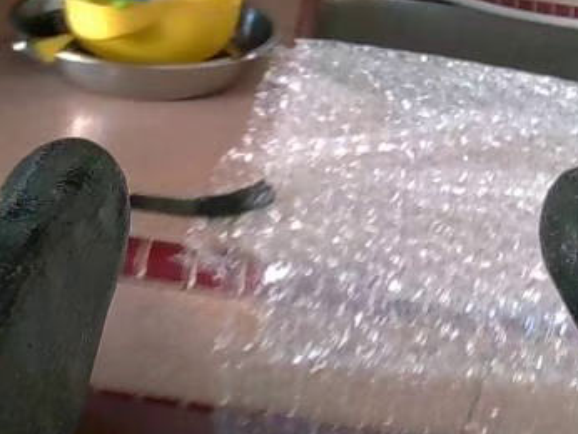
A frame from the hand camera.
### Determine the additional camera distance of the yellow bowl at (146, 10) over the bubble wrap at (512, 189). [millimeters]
52 millimetres

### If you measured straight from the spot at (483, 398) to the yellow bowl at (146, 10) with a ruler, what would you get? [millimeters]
246 millimetres

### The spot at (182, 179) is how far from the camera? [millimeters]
308 millimetres

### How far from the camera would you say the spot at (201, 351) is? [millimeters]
270 millimetres

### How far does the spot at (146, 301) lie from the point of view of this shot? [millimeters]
264 millimetres

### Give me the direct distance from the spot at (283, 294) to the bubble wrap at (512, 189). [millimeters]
114 millimetres

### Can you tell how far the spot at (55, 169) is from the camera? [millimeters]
87 millimetres

